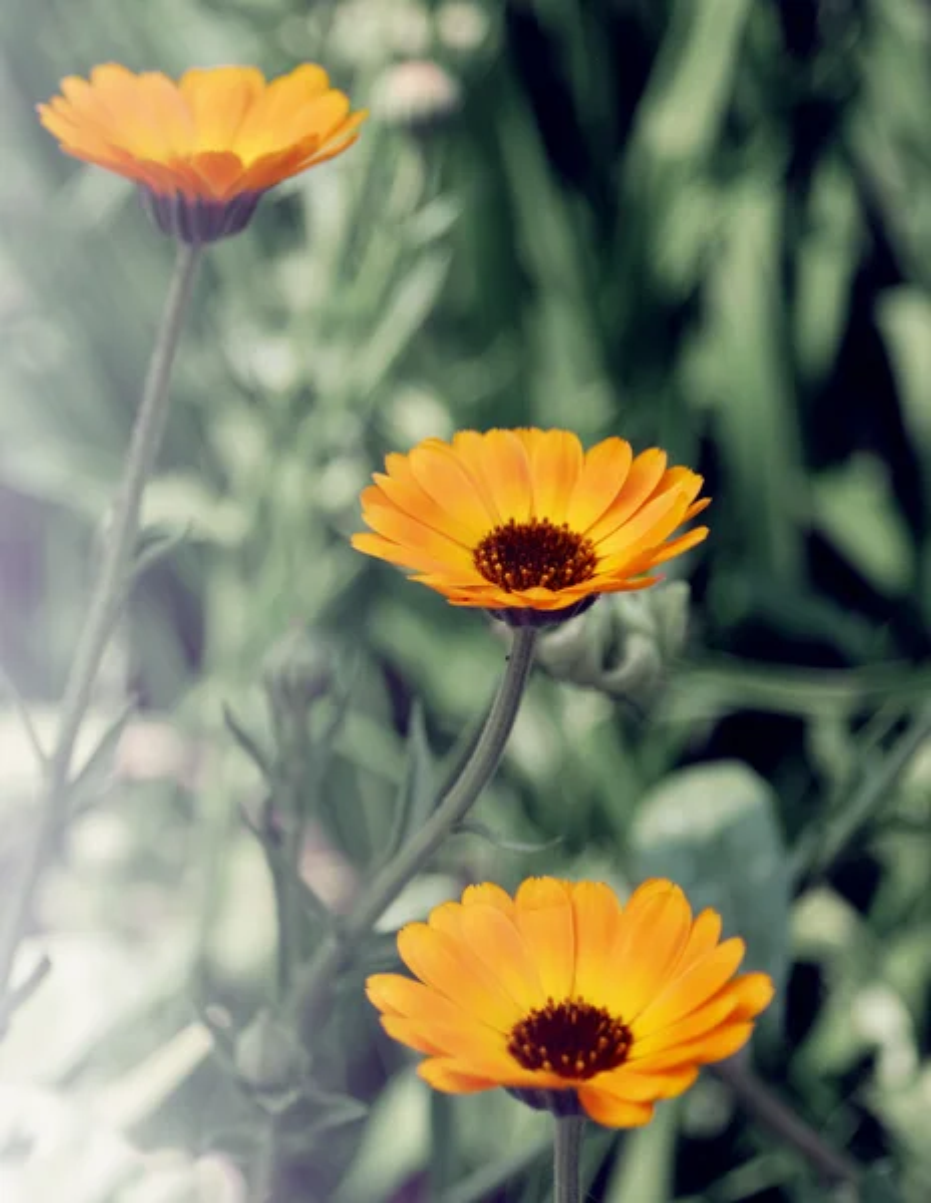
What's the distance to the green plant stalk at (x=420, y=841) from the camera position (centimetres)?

31.8 centimetres.

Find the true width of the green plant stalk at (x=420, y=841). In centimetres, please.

Roughly 0.3 centimetres.

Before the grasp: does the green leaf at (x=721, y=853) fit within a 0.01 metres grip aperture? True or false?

false

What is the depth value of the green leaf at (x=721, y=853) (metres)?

About 0.443 metres.

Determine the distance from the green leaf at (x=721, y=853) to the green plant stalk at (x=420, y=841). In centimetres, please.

Around 13.6 centimetres.

